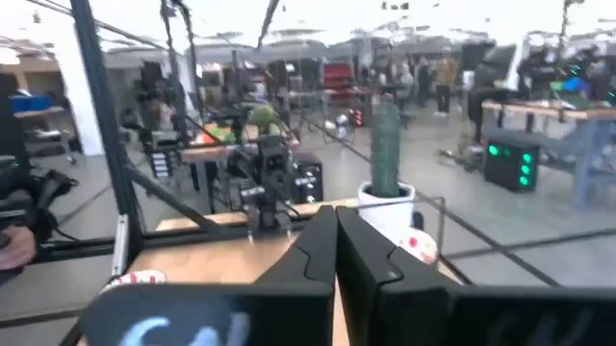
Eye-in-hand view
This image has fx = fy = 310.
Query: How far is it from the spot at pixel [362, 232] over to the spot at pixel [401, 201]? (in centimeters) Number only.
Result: 71.6
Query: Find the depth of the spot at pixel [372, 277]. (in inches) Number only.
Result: 2.6
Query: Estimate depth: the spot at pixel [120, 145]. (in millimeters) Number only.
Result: 824
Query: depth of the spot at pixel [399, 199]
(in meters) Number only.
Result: 0.766
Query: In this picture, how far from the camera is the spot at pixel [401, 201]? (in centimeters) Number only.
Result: 76.3
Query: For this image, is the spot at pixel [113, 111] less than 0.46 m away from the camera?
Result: Nope
